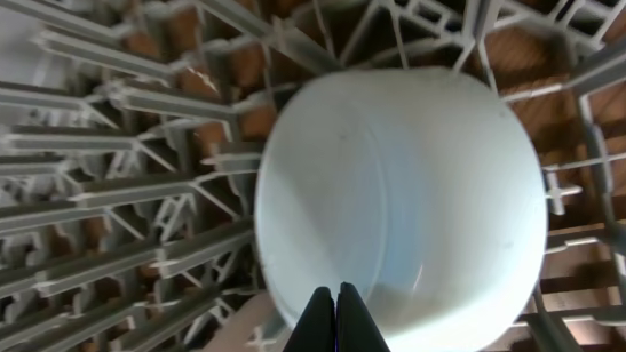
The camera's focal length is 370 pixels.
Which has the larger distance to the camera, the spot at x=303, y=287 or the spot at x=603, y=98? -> the spot at x=603, y=98
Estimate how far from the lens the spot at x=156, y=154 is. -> about 24.8 centimetres
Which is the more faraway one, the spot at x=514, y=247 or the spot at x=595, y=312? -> the spot at x=595, y=312
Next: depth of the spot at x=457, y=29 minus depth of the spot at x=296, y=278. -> about 5.9 centimetres
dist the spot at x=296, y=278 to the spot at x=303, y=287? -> about 0.4 centimetres
